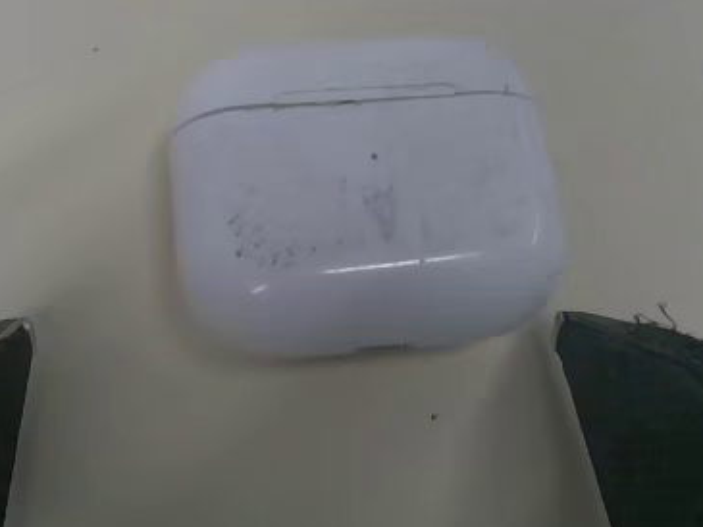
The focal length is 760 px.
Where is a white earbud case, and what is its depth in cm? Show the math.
Position in the image: (359, 218)
Edges: (170, 211), (556, 184)
Size in pixels = √((556 − 170)² + (211 − 184)²) = 387 px
True size ≈ 4.7 cm
Depth = focal length × true size ÷ size in pixels = 760 × 4.7 ÷ 387 = 9.2 cm
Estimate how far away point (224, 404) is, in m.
0.101
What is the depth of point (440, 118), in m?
0.093
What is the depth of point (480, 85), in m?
0.096
